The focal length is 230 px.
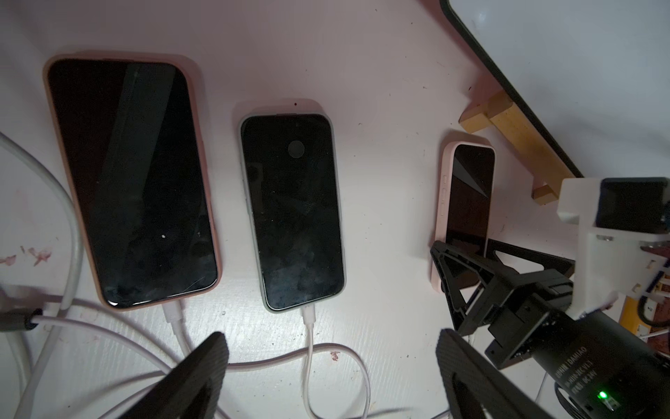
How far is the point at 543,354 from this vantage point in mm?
173

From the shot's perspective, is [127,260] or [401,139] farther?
[401,139]

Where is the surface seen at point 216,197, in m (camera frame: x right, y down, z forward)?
(-0.089, -0.008, 0.179)

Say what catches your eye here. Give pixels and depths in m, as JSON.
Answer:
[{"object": "wooden stand", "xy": [508, 125], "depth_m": 0.207}]

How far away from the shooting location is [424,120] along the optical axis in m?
0.24

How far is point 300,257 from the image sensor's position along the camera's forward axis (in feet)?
0.65

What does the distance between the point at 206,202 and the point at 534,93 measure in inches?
10.90

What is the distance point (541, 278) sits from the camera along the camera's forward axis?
0.604 ft

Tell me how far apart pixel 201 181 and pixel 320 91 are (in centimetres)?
11.6

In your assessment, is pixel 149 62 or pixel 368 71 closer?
pixel 149 62

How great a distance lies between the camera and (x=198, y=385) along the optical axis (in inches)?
2.95

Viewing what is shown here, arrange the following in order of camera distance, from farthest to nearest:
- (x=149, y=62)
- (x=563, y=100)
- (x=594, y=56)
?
1. (x=563, y=100)
2. (x=594, y=56)
3. (x=149, y=62)

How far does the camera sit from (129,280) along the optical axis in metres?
0.16

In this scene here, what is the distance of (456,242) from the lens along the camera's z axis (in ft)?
0.85

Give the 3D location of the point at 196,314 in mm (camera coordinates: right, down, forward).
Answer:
(-106, 77, 183)

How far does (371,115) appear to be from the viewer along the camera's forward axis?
0.22m

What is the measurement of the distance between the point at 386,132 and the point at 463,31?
0.09 meters

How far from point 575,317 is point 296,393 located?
0.757 ft
